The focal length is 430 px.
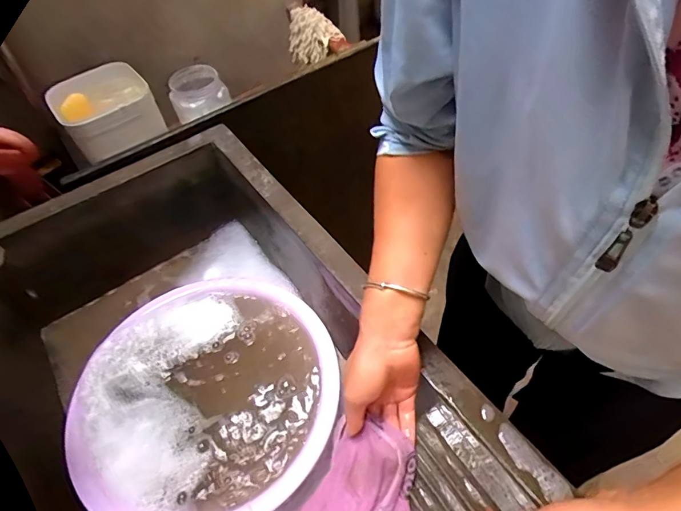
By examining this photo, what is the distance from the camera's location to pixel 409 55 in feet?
0.915

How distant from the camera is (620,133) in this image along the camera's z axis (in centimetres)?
19.6

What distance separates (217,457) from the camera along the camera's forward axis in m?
0.523

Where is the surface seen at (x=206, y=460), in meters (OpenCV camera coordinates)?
(-0.164, 0.251, 0.520)

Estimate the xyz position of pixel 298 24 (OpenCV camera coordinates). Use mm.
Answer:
(-117, -642, 1184)

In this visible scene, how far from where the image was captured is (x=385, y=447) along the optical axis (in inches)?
17.16

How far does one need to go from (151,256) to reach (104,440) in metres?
0.374

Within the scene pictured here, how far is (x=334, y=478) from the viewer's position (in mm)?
443

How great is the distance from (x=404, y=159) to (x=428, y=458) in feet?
0.992

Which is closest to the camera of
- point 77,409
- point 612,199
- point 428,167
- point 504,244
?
point 612,199

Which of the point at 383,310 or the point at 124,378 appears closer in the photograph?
the point at 383,310

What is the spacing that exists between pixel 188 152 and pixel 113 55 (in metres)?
0.575

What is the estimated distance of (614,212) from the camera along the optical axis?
21.5 centimetres

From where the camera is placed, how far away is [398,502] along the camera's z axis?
0.412m

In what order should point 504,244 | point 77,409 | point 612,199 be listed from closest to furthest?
1. point 612,199
2. point 504,244
3. point 77,409

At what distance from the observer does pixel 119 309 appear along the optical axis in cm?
79.8

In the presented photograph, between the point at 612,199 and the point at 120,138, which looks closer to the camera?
the point at 612,199

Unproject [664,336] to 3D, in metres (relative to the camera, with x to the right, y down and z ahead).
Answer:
(0.191, 0.048, 0.251)

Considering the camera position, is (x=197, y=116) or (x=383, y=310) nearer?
(x=383, y=310)

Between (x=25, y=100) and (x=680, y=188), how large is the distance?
123.7 centimetres

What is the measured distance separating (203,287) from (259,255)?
17.0 cm

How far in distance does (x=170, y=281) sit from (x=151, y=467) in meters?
0.392

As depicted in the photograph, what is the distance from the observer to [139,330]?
63.0 cm
